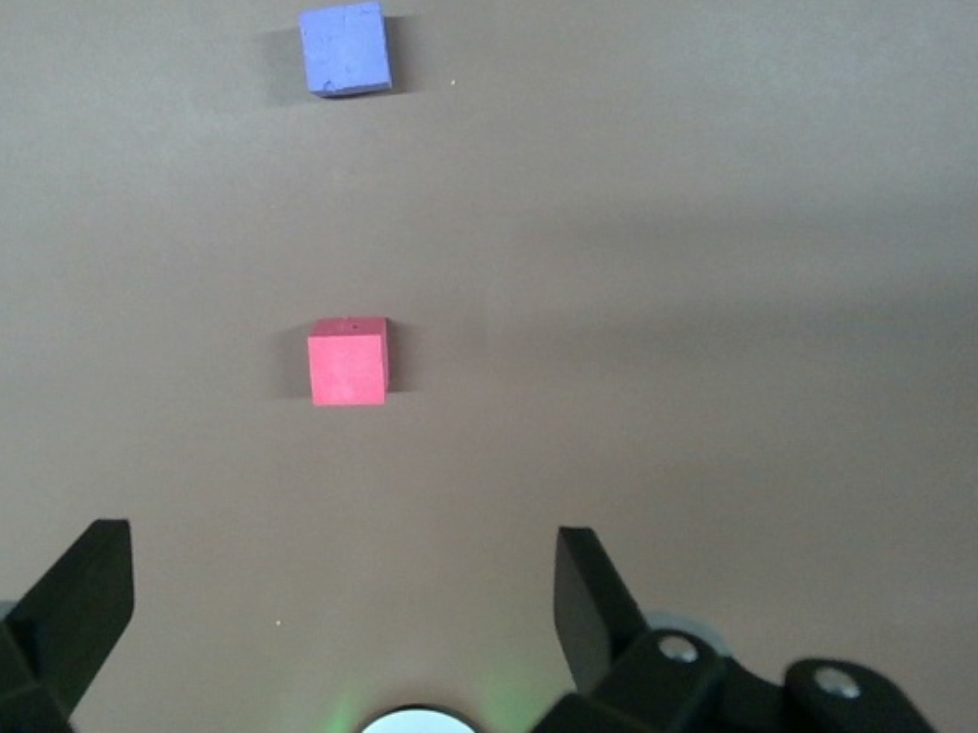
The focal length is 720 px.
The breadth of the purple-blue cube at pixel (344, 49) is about 2.5 in.
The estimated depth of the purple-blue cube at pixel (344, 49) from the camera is 20.9 in.
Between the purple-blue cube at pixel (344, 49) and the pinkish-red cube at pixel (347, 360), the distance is 9.4 in.
